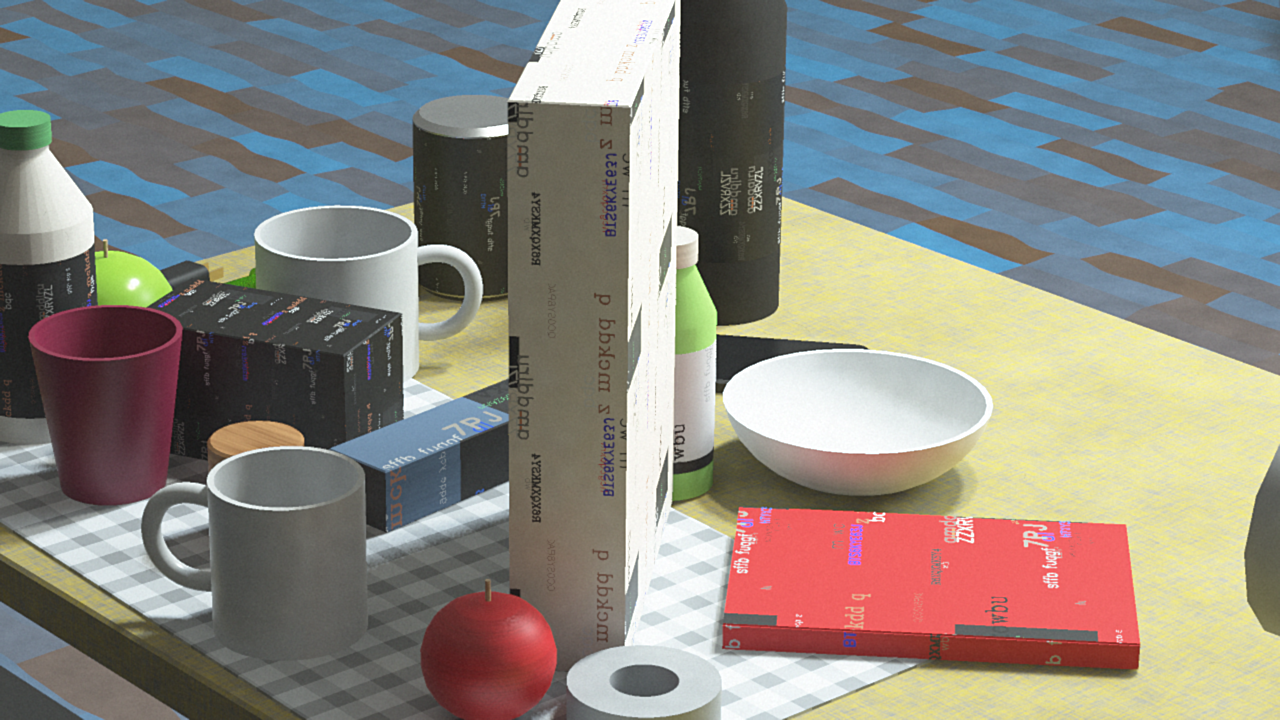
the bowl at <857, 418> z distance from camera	1.81 m.
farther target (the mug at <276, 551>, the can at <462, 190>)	The can.
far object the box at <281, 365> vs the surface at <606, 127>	The box at <281, 365>.
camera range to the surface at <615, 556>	1.52 m.
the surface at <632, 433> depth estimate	1.52 m.
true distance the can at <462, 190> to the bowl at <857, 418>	0.30 m.
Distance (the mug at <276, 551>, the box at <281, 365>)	0.21 m.
